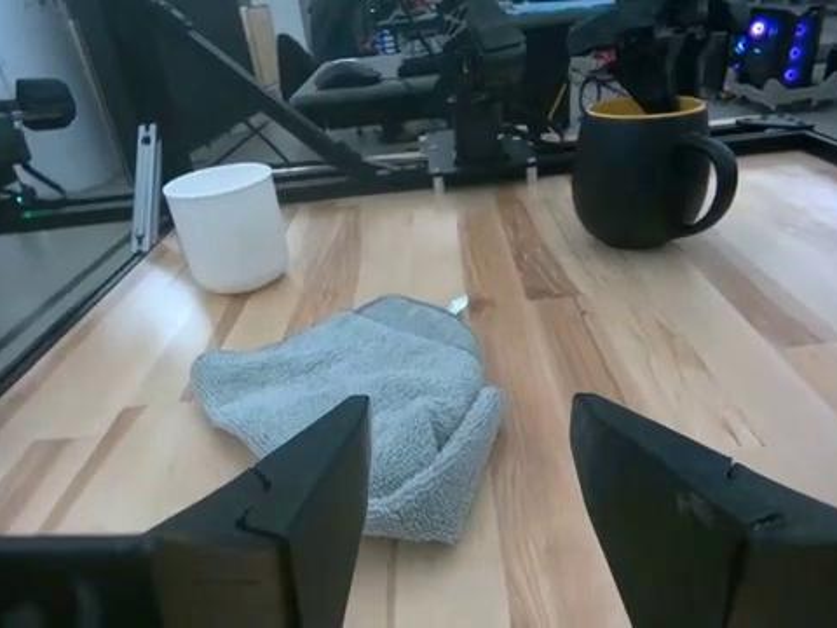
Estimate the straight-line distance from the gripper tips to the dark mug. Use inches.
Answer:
14.6 inches
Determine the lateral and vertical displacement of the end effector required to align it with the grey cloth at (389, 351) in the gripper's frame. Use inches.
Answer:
1.1 inches left, 3.5 inches down
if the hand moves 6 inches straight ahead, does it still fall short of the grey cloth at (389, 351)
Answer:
yes
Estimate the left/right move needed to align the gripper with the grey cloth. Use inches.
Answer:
1.1 inches left
